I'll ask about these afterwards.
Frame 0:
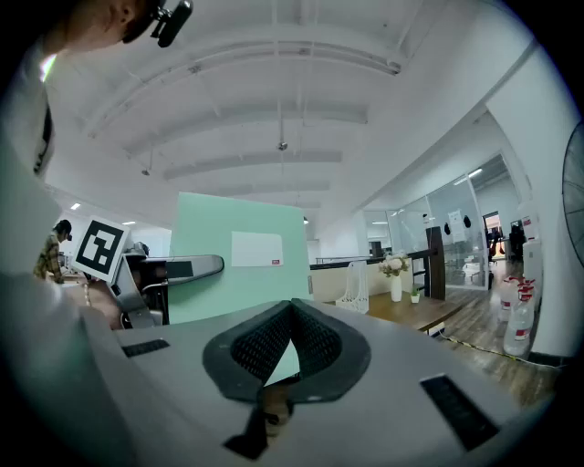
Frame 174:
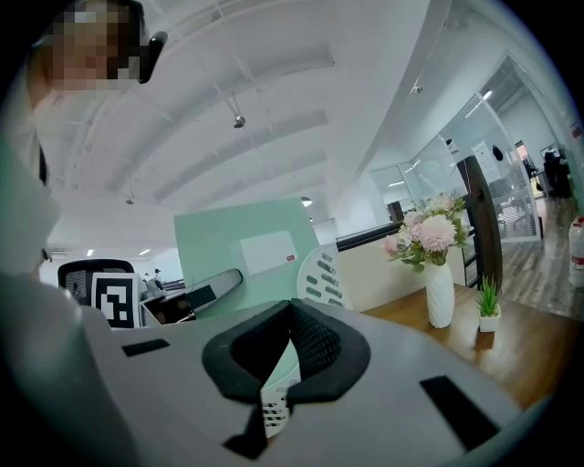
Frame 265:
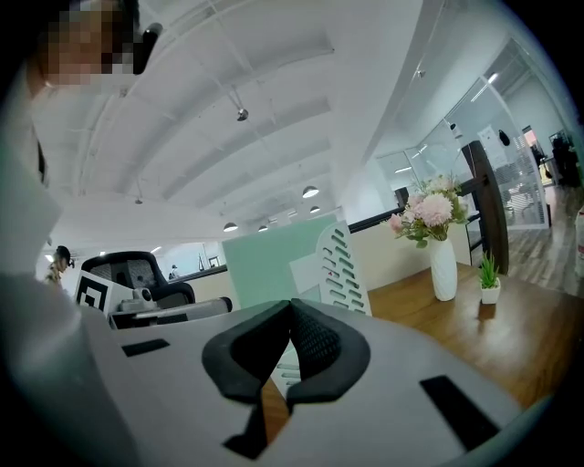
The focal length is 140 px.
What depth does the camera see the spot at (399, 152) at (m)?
2.71m

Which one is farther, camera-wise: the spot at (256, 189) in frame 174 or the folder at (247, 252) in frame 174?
the spot at (256, 189) in frame 174

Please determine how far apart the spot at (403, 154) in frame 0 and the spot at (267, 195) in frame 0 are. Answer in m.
4.24m

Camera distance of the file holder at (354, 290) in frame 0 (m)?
0.71m

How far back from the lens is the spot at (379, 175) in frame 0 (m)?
2.08m

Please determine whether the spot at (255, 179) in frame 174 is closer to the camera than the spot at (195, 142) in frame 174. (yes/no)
no

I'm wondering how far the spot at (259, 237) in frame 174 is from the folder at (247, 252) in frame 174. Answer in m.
0.03m

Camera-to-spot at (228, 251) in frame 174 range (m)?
0.19m

